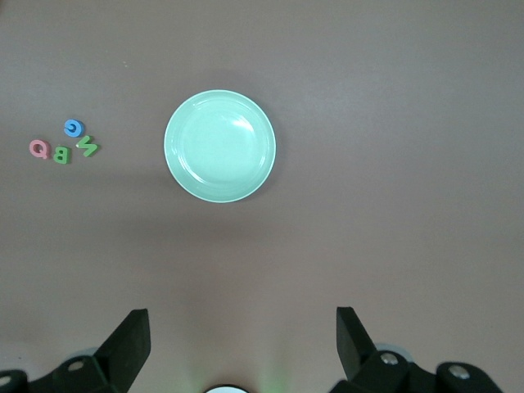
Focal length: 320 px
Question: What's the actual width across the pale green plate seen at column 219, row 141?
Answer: about 197 mm

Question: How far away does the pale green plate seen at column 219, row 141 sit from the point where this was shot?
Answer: about 581 mm

